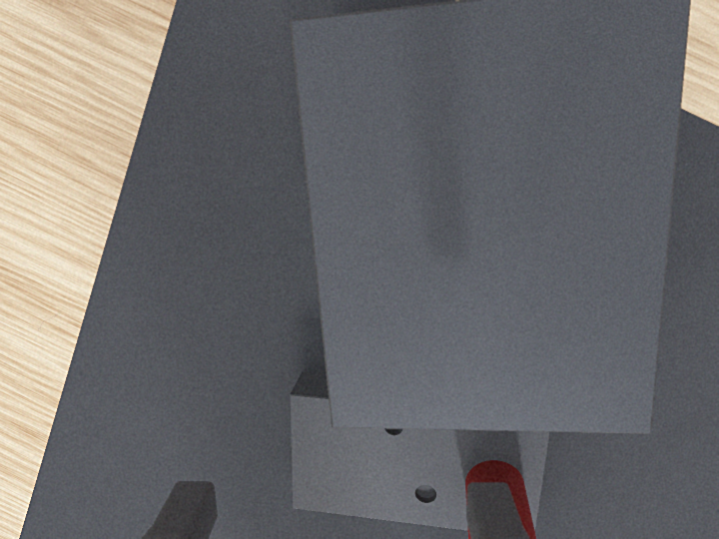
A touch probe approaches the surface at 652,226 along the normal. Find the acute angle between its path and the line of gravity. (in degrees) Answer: About 0°
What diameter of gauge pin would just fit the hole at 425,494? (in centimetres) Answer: About 1 cm
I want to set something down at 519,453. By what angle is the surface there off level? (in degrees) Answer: About 0°
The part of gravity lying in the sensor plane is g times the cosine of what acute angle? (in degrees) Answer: About 71°
